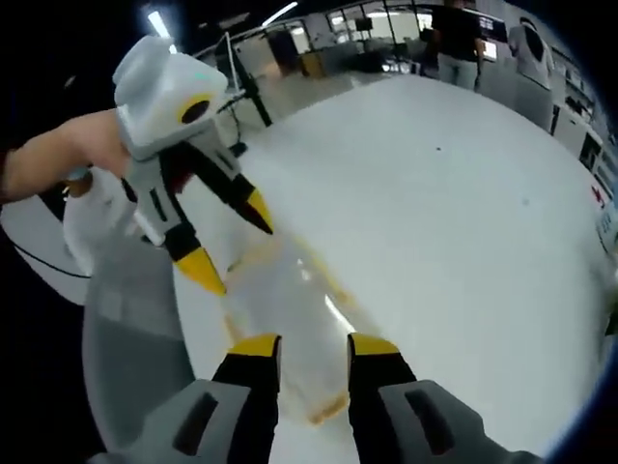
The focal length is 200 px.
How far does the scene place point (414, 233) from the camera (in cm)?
25.6

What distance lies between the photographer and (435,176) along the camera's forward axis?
301mm

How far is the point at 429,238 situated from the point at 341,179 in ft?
0.610

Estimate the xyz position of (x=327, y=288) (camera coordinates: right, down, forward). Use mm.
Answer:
(19, 63, 250)

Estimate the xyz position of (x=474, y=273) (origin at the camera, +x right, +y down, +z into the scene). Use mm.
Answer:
(207, 45, 198)

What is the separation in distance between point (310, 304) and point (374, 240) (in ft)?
0.395

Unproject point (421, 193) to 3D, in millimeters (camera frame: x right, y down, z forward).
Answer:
(175, -71, 289)

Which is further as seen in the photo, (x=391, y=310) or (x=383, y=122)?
(x=383, y=122)

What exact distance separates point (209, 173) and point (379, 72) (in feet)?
15.367

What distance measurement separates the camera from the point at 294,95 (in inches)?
117.76

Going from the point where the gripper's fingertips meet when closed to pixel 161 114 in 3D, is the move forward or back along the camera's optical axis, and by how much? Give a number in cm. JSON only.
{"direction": "back", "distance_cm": 4.9}

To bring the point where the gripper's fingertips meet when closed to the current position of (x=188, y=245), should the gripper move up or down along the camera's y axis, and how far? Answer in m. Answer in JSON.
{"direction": "up", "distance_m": 0.050}

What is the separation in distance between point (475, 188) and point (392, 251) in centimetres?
20.5

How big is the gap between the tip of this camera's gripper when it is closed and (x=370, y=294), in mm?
118

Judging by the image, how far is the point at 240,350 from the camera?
81mm

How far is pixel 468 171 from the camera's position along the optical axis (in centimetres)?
28.6

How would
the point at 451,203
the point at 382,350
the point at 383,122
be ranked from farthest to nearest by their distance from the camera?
the point at 383,122 → the point at 451,203 → the point at 382,350

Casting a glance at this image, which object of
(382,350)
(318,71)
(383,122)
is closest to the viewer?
(382,350)

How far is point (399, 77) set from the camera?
69.4 cm

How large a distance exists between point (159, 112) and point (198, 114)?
1.15 inches

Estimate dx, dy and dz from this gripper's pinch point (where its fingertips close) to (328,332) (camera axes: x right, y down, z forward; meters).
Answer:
(0.008, 0.054, 0.092)

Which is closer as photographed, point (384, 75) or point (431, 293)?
point (431, 293)

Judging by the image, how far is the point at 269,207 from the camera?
366 millimetres

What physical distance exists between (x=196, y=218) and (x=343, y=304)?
385 millimetres

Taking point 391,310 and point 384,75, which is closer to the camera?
point 391,310

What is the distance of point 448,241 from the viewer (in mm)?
234

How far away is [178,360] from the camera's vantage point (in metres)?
0.242
